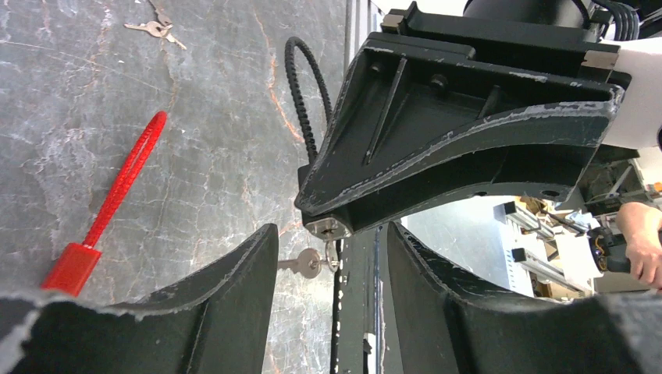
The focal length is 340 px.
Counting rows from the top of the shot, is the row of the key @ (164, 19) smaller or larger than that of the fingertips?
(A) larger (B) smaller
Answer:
(B)
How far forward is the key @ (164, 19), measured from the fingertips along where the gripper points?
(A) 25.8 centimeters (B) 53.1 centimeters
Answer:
(A)
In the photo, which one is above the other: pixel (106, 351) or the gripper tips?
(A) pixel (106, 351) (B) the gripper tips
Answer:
(B)
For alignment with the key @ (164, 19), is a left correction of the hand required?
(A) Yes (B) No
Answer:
(A)
